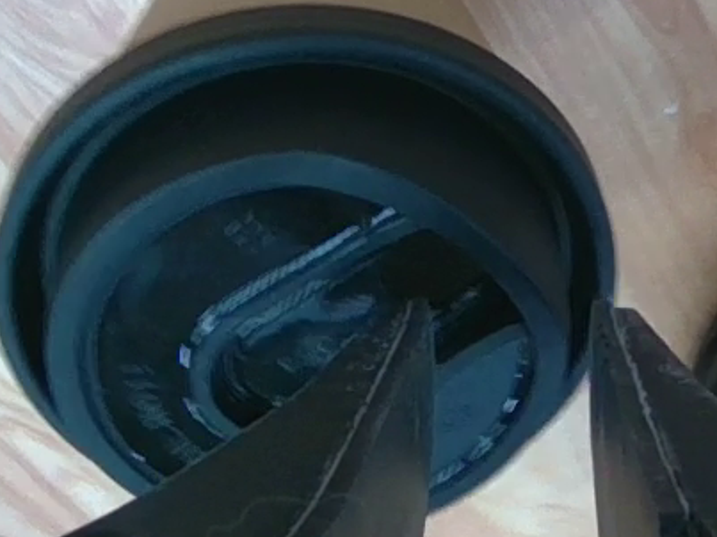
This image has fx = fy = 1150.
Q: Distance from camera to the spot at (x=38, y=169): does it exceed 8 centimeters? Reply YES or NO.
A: YES
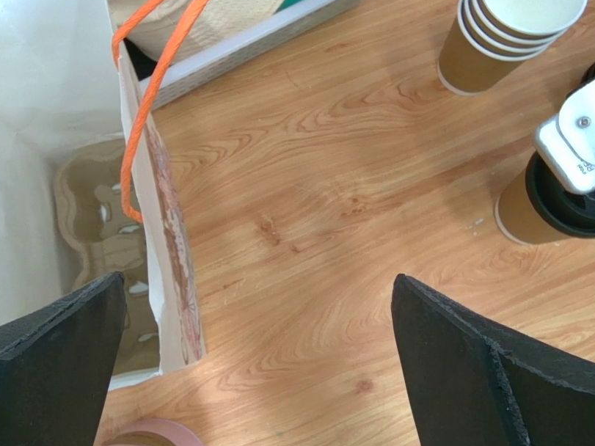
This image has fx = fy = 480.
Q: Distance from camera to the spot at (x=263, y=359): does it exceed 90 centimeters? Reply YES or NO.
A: NO
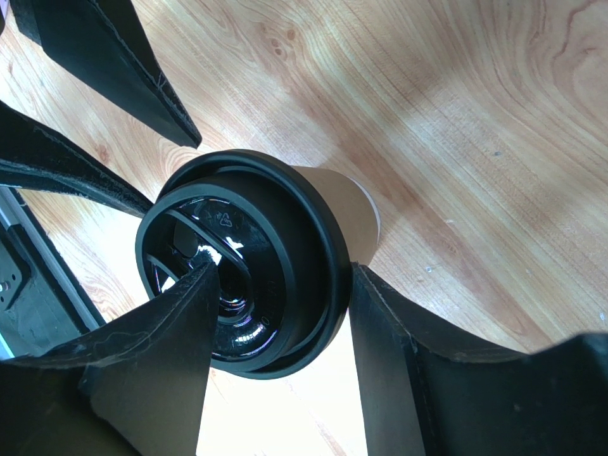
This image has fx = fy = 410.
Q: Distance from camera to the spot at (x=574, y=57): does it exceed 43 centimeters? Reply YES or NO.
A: NO
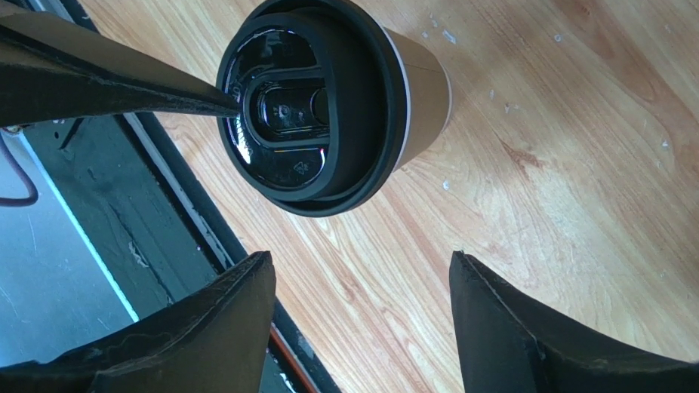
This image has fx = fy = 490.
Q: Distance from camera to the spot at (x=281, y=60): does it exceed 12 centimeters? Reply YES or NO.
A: YES
